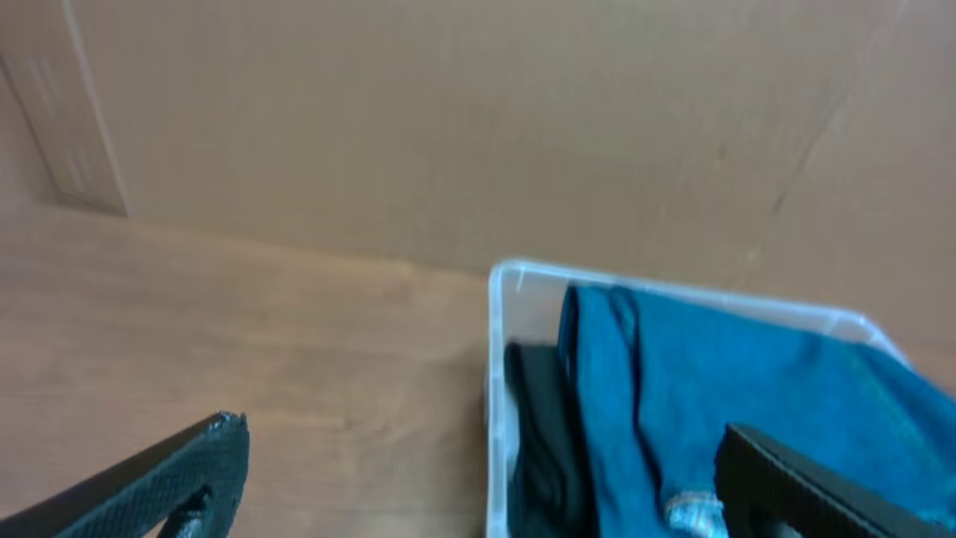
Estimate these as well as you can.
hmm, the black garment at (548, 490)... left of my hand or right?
right
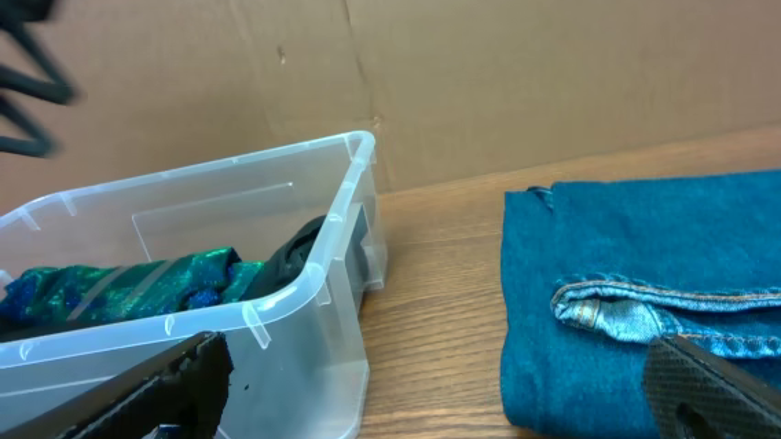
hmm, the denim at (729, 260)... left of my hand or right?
right
